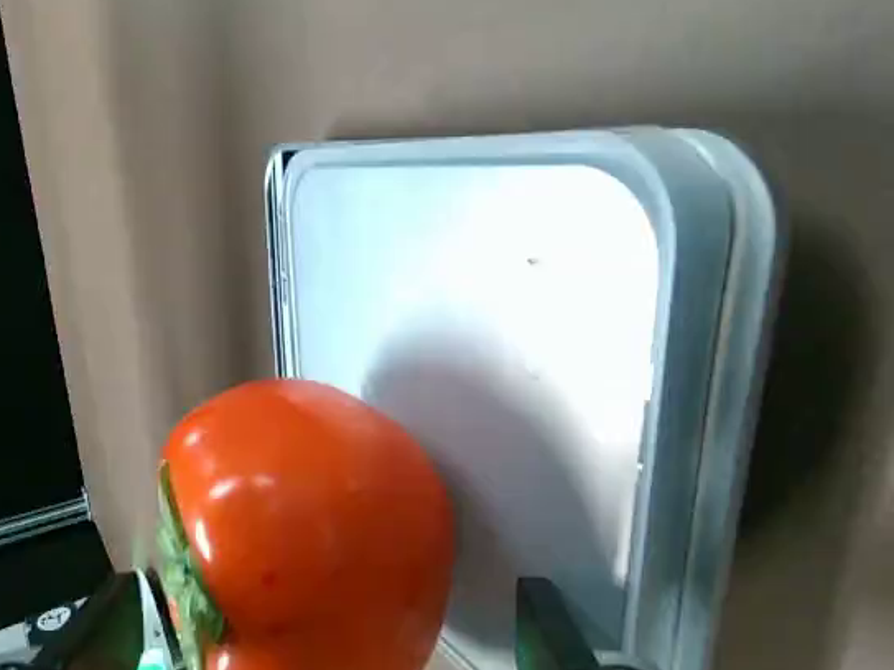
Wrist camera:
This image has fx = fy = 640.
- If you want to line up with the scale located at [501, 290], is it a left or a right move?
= right
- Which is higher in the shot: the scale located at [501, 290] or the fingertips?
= the scale located at [501, 290]
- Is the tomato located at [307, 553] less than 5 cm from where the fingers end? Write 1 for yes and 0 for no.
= 1
